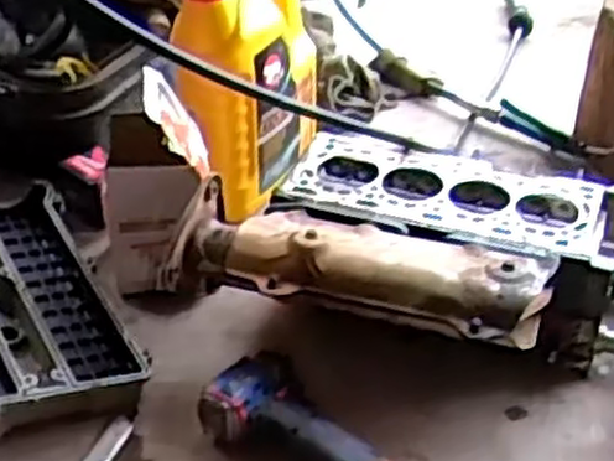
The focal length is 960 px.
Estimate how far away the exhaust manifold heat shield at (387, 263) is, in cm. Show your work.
Edge pixels: (185, 228), (550, 298)
True size ≈ 36.8 cm
Apparent size = √((550 − 185)² + (298 − 228)²) = 372 px
Depth = focal length × true size / apparent size = 960 × 36.8 / 372 = 95.0 cm
